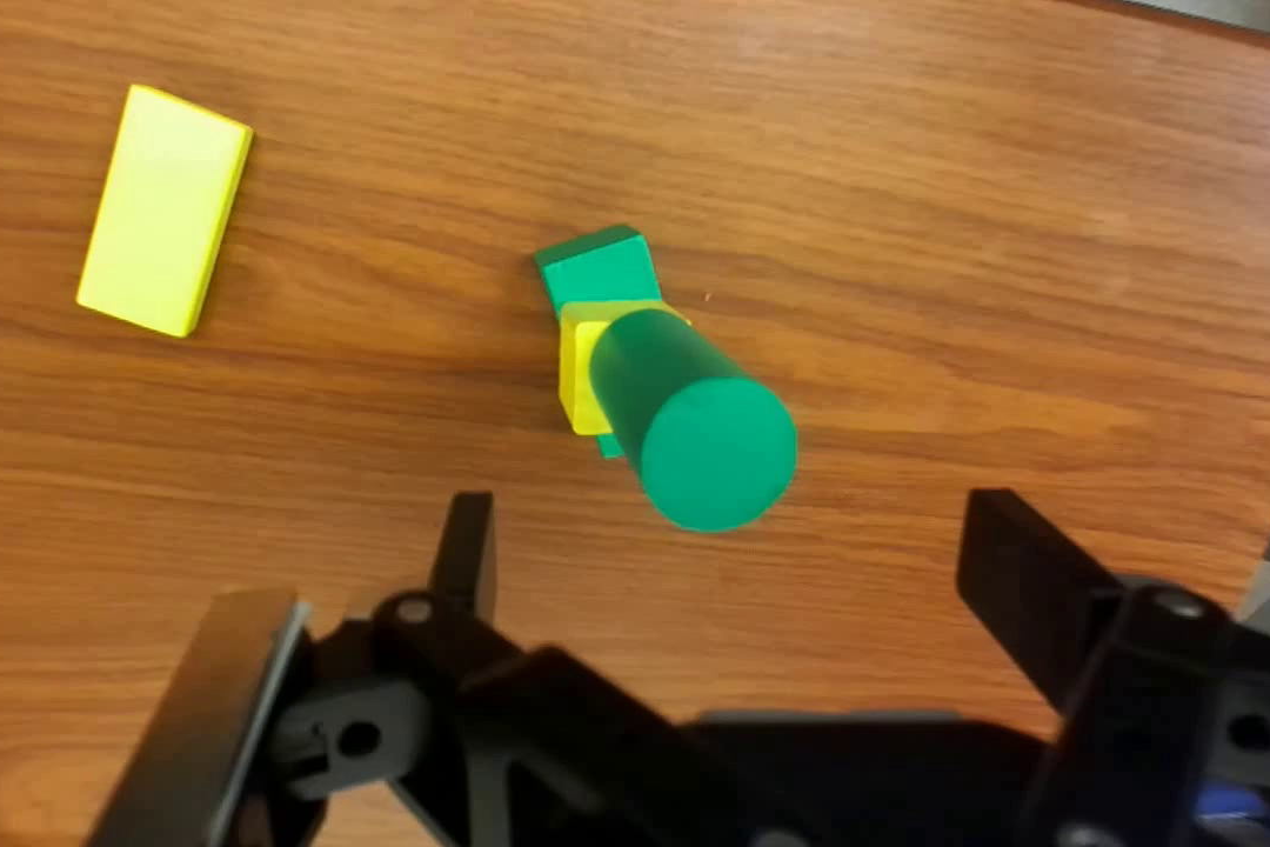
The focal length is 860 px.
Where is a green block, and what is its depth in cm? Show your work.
Position in the image: (594, 268)
Opposite edges: (545, 288), (649, 258)
Size in the image = √((649 - 545)² + (288 - 258)²) = 108 px
Physical size ≈ 2.9 cm
Depth = focal length × physical size / size in the image = 860 × 2.9 / 108 = 23.1 cm
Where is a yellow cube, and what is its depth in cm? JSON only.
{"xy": [583, 315], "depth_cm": 21.1}
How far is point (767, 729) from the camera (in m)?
0.095
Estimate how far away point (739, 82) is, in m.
0.246
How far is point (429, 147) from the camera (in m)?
0.241
